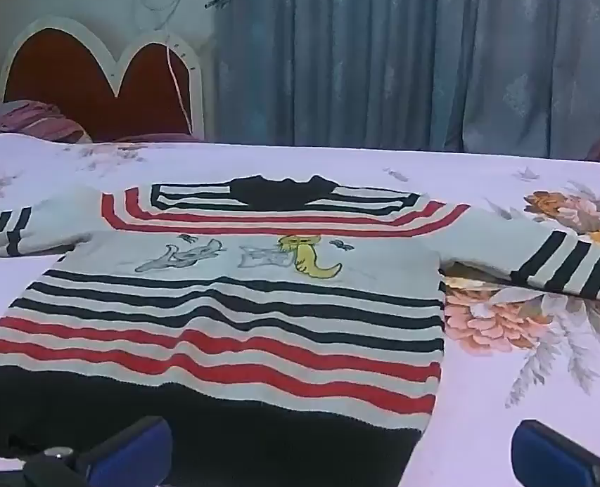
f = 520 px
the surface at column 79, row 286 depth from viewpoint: 53.6 centimetres
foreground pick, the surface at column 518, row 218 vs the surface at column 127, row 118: The surface at column 518, row 218
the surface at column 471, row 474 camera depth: 27.3 centimetres
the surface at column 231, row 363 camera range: 39.2 centimetres
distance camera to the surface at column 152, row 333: 44.4 centimetres
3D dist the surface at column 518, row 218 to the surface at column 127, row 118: 177.8 centimetres
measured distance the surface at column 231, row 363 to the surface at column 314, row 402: 8.0 centimetres
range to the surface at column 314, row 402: 34.3 centimetres
